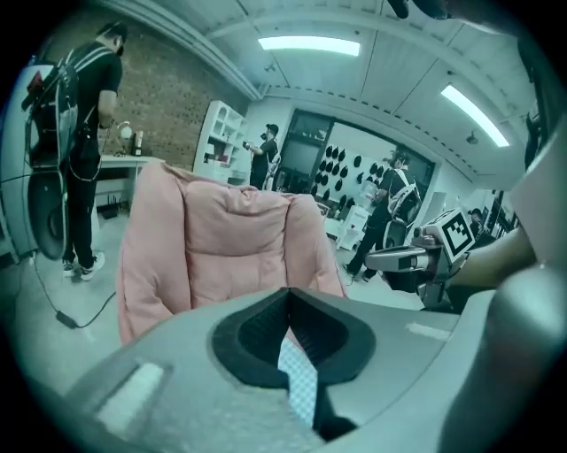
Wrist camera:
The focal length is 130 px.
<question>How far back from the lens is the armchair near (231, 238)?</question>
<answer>Roughly 39.6 centimetres.</answer>
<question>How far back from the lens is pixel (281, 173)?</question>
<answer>Roughly 318.0 centimetres.</answer>
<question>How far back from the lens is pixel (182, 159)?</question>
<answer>Roughly 192.4 centimetres.</answer>
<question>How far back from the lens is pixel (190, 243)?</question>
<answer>Roughly 32.7 centimetres.</answer>
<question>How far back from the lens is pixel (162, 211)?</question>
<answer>Roughly 24.4 centimetres.</answer>
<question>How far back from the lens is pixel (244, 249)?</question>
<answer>Roughly 43.5 centimetres.</answer>
